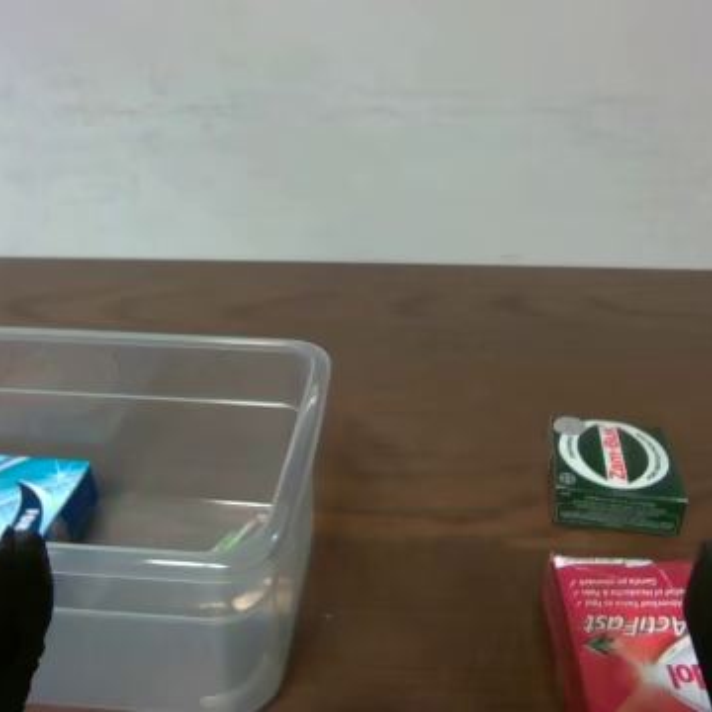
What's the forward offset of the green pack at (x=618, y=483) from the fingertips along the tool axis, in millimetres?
190
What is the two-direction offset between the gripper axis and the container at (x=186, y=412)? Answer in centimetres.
left: 8.9, down: 8.4
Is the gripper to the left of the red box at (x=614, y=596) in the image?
Yes
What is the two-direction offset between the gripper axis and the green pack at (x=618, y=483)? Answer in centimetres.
right: 12.2, down: 11.9
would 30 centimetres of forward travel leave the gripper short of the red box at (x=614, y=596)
No
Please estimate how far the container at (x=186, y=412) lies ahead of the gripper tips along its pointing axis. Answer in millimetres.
199
